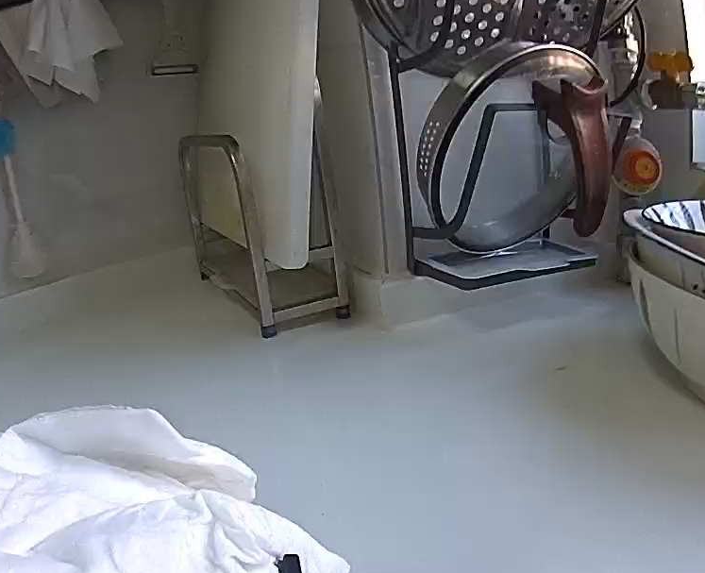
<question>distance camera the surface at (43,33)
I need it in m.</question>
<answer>Looks like 0.463 m.</answer>
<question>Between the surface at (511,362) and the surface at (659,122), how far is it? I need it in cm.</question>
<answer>approx 31.2 cm</answer>
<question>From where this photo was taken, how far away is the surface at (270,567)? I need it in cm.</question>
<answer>About 10.2 cm.</answer>
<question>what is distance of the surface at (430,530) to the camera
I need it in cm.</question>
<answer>Roughly 25.6 cm from the viewpoint.</answer>
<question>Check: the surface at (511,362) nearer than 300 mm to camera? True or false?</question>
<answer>false</answer>
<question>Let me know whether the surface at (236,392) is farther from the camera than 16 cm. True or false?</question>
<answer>true</answer>
